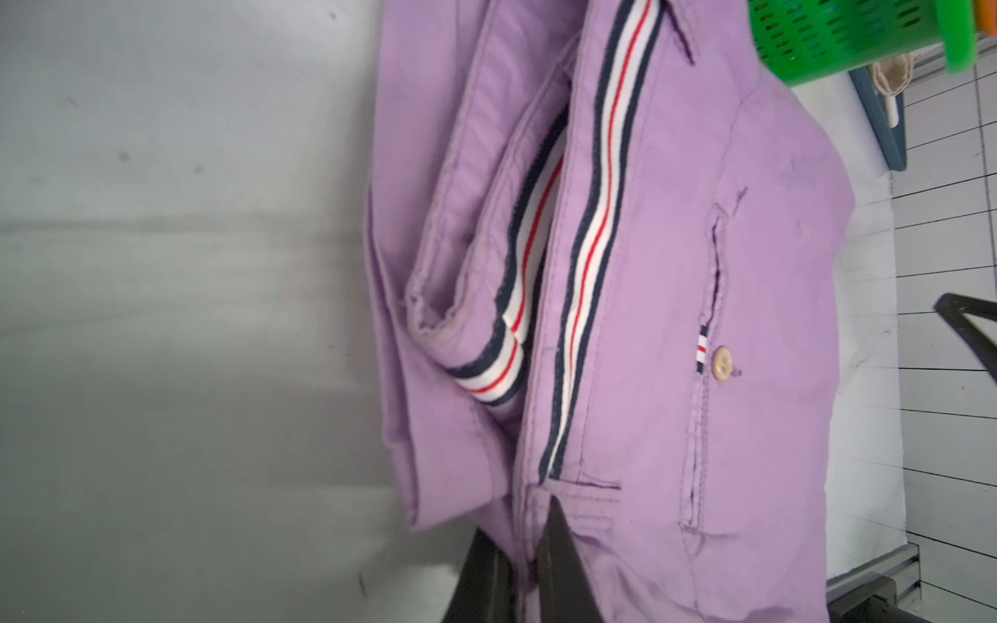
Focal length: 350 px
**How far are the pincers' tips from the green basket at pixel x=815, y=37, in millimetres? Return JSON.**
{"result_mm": 255}

